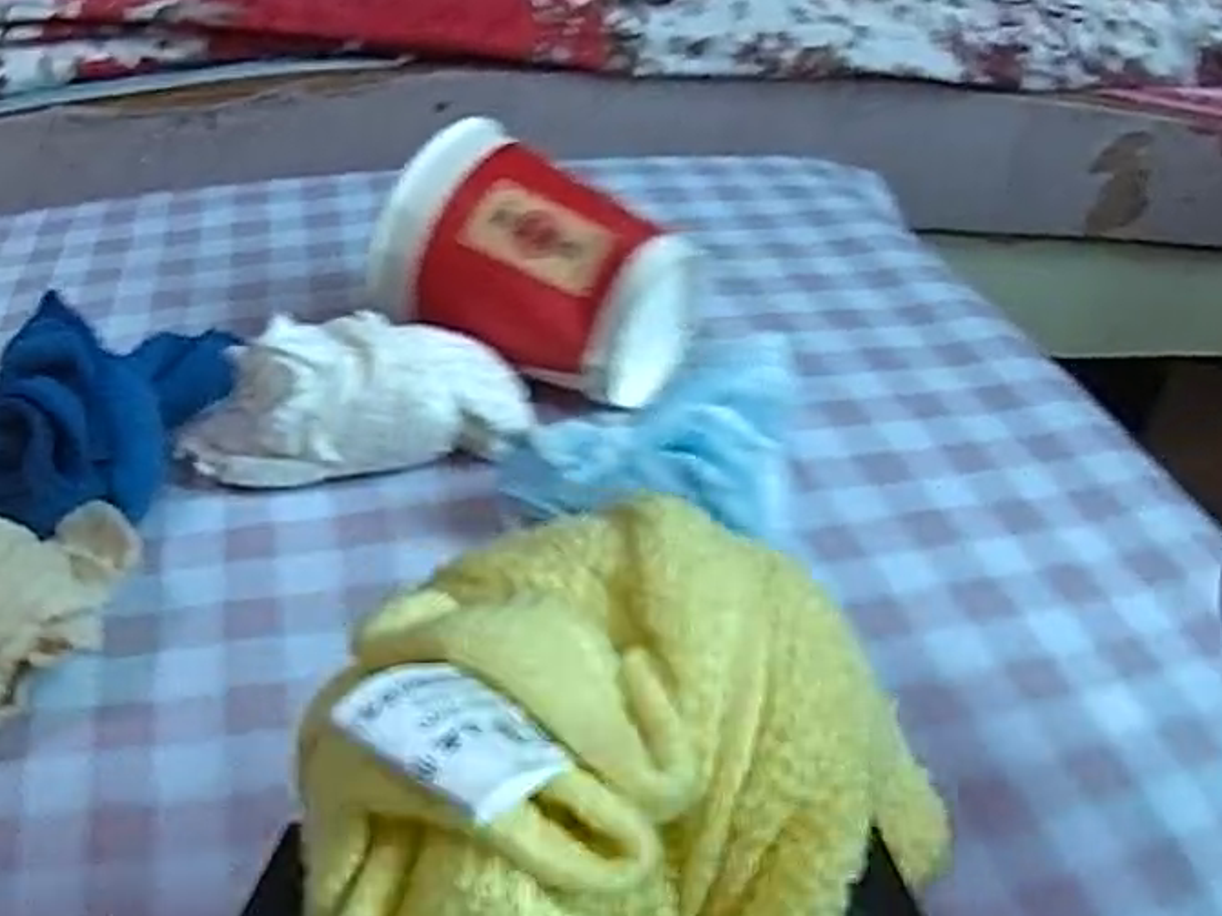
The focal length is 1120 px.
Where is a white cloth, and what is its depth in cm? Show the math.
Location: (365, 403)
Opposite edges: (214, 407), (527, 386)
Apparent size = sqrt((527 - 214)^2 + (407 - 386)^2) = 314 px
Real size ≈ 8.4 cm
Distance = focal length * real size / apparent size = 1120 * 8.4 / 314 = 30.0 cm
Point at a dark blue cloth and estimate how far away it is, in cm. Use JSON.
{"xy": [82, 430], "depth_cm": 24.0}
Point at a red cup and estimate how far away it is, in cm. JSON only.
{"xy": [529, 257], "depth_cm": 29.9}
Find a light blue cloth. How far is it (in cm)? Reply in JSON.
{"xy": [683, 458], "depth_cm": 26.3}
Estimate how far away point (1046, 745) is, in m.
0.229
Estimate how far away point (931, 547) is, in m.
0.281
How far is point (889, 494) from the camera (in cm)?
29.9
